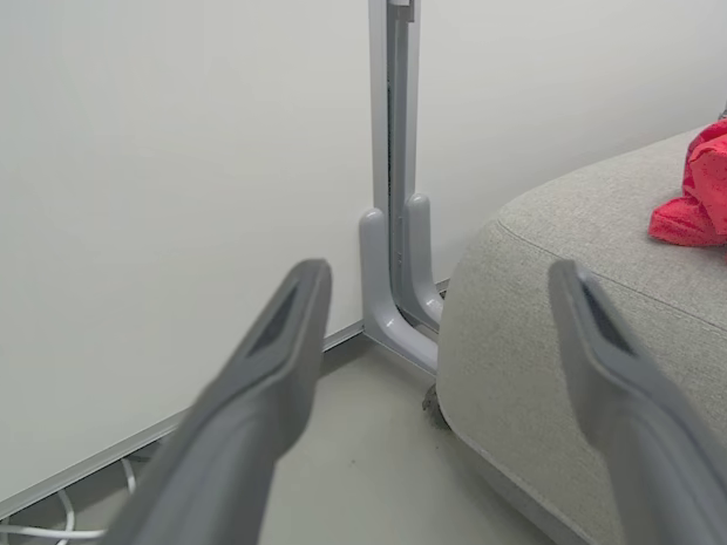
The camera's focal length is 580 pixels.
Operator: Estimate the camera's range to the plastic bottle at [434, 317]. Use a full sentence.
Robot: I can't see the plastic bottle here.
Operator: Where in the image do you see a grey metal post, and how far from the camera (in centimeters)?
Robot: [396, 125], 73.2cm
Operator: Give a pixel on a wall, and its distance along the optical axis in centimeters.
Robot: [523, 113], 86.3cm
